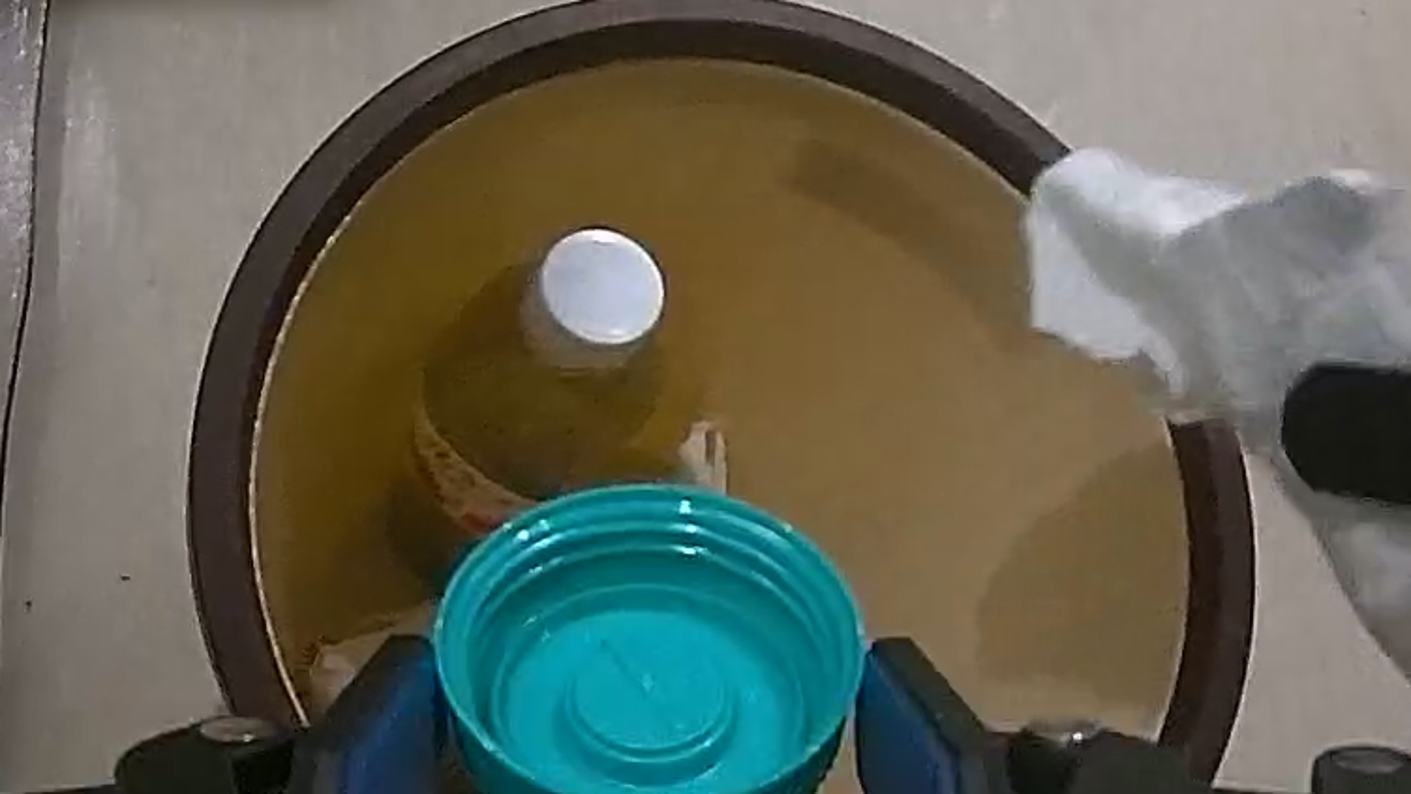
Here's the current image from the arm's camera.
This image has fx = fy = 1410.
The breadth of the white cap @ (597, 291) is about 3.3cm.
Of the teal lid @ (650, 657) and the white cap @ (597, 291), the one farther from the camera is the white cap.
